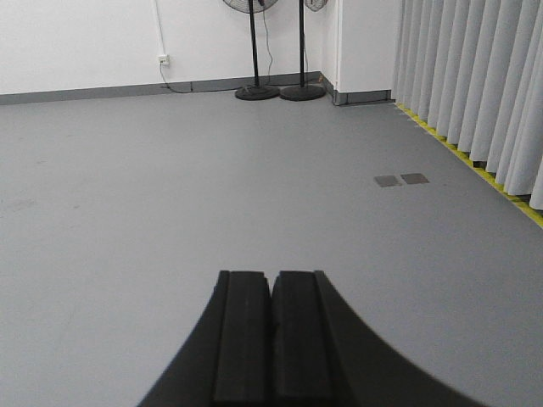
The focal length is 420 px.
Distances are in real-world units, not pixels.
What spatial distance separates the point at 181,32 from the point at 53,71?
1.21 metres

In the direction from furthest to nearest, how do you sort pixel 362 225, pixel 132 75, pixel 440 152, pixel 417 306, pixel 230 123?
pixel 132 75 > pixel 230 123 > pixel 440 152 > pixel 362 225 > pixel 417 306

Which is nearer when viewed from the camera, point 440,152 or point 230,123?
point 440,152

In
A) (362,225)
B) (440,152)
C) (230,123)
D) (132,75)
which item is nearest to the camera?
(362,225)

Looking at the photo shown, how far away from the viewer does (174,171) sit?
2.40 m

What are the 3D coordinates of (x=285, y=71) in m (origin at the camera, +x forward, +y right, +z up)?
(3.839, 0.142, 1.084)

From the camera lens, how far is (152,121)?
10.597 feet

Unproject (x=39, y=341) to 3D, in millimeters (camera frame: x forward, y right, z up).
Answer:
(1340, -725, -476)

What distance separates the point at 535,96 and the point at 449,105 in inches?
31.31

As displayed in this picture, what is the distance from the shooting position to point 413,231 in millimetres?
1743

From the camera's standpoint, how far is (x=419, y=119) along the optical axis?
286.5cm

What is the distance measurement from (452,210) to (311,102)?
179.7 centimetres

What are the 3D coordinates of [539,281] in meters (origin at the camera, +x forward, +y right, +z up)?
(1.442, 0.915, -0.308)

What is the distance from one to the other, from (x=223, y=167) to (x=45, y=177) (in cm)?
102.9

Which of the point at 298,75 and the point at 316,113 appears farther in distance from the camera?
the point at 298,75

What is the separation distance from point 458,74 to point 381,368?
243.5 centimetres

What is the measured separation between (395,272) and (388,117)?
1694 mm

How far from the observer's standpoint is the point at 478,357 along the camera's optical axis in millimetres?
1191

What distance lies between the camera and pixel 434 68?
254.7 centimetres

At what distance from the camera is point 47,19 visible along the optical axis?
3.60m

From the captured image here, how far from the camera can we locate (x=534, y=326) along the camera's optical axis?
127.5cm

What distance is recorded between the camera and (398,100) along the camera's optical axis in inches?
122.70

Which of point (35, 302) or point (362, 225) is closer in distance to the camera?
point (35, 302)
